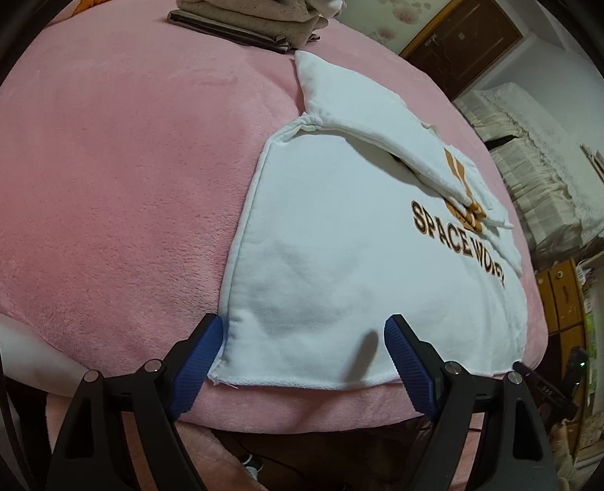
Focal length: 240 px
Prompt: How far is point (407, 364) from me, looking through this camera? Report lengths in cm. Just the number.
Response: 8.0

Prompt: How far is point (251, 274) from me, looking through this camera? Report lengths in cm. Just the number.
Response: 11.2

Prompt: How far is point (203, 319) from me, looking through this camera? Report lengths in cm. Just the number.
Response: 9.5

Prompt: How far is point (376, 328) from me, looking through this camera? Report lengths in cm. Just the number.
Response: 12.9

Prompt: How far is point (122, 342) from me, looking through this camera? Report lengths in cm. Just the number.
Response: 8.0

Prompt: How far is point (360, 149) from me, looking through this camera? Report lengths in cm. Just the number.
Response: 20.2

